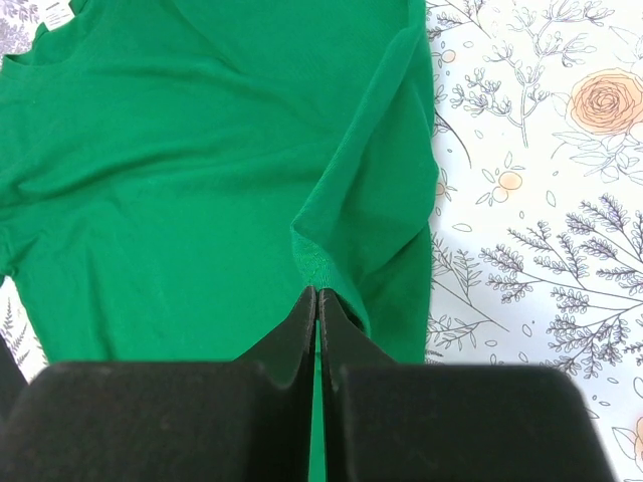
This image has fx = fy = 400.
which is deeper the surface at <369, 76> or the surface at <203, 248>
Use a full sentence. Answer: Of the surface at <369, 76> and the surface at <203, 248>, the one farther from the camera is the surface at <203, 248>.
which is deeper the surface at <474, 110> or the surface at <244, 39>
Use a full sentence. Answer: Of the surface at <474, 110> and the surface at <244, 39>, the one farther from the camera is the surface at <244, 39>.
which is deeper the surface at <51, 77> or the surface at <392, 195>
Use a full sentence. Answer: Of the surface at <51, 77> and the surface at <392, 195>, the one farther from the camera is the surface at <51, 77>.
